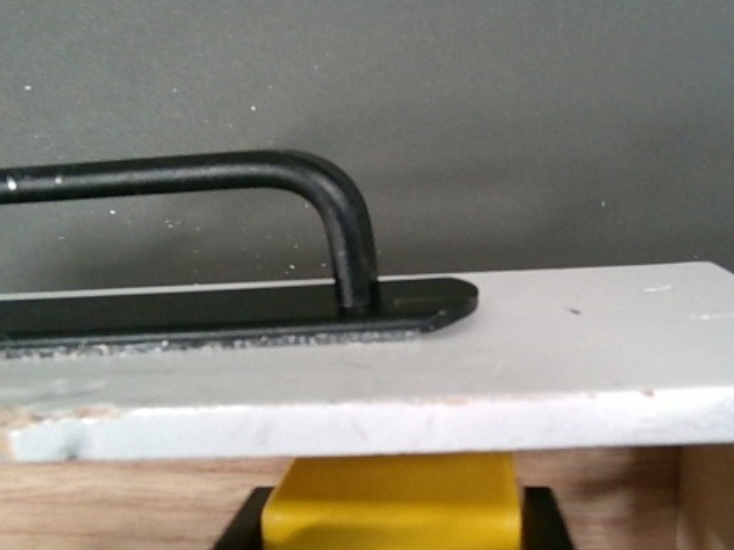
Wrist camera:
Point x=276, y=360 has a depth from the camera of 11.1 cm.
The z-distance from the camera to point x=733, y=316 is 11.6 cm.
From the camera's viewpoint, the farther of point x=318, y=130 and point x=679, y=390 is point x=318, y=130.
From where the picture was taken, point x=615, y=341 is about 10.9 cm away.
